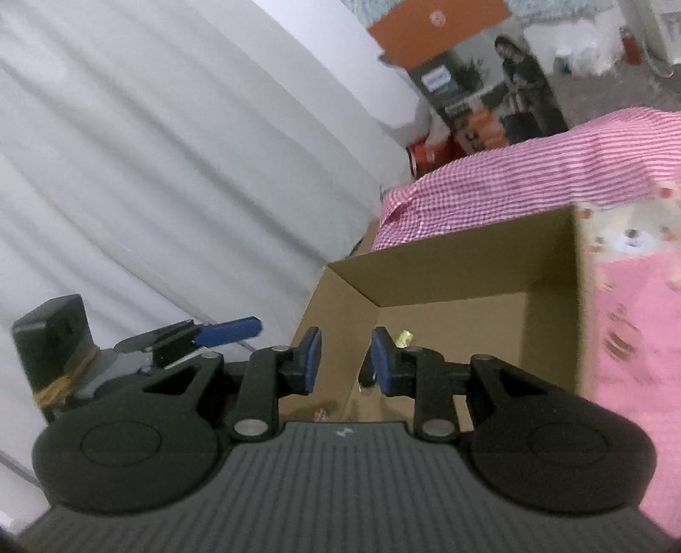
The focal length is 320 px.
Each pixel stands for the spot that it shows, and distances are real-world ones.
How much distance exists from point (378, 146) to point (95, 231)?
60.79 inches

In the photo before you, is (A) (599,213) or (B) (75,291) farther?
(B) (75,291)

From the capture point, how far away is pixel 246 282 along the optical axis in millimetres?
1282

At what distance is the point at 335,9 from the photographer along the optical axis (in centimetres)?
140.6

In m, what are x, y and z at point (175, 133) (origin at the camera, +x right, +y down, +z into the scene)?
(-0.681, -0.543, 1.061)

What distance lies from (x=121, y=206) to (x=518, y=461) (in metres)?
1.27

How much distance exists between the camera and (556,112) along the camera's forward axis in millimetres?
916

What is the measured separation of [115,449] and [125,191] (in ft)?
4.07

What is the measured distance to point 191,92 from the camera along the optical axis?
3.569ft

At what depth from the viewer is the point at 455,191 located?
1.647 feet

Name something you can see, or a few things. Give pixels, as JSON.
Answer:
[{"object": "printed pink cloth", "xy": [630, 319]}]

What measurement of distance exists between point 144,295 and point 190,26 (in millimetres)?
1213

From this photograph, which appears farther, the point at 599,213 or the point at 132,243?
the point at 132,243

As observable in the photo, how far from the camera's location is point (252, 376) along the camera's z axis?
3.10 inches

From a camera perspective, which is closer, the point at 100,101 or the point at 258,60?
the point at 100,101

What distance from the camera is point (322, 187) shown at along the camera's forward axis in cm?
153.9

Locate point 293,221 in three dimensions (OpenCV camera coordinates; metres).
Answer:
(-0.239, -0.218, 1.431)

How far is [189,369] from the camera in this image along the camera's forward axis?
79mm
